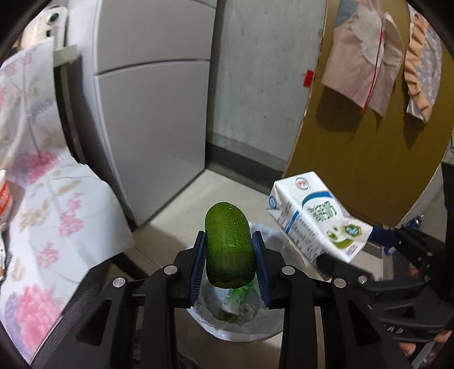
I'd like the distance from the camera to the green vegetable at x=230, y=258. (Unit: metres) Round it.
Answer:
0.10 m.
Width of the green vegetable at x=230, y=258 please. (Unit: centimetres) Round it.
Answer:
My estimate is 3 cm.
